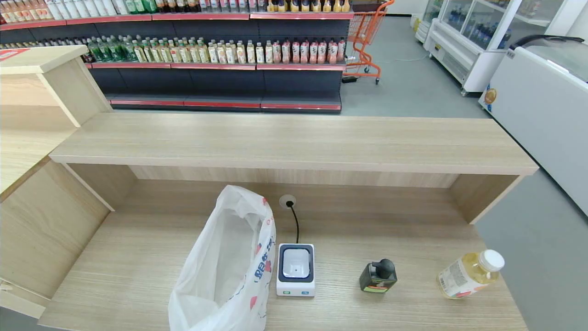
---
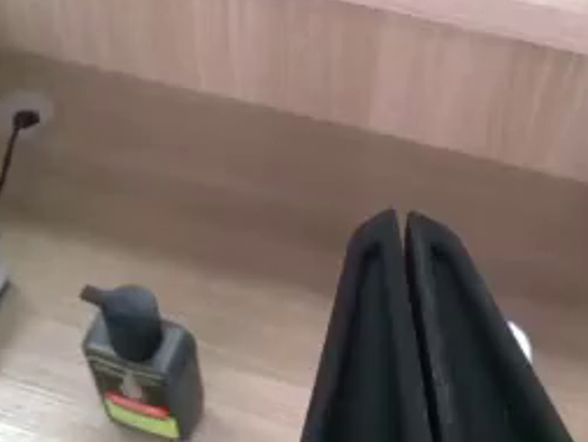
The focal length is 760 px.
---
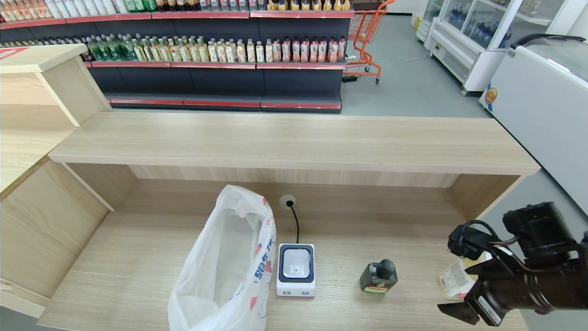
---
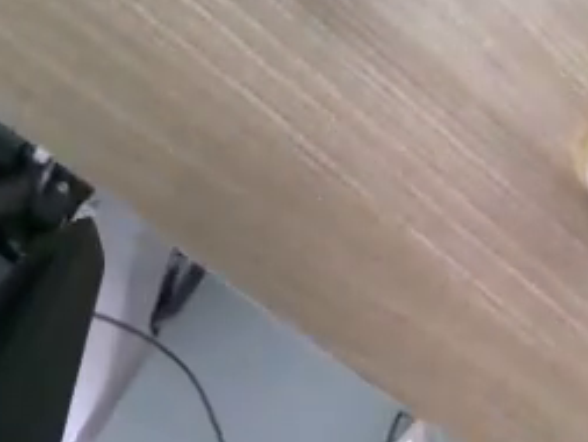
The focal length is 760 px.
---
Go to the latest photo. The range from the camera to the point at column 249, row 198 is 27.5 centimetres.
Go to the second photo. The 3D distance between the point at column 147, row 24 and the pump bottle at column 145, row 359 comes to 34.3 centimetres.
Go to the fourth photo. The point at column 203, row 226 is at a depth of 27.9 centimetres.
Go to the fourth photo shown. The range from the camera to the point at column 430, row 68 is 25.8 centimetres.
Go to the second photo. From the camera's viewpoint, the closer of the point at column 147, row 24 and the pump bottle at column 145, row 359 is the pump bottle at column 145, row 359.
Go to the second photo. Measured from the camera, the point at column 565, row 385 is 54.9 centimetres away.
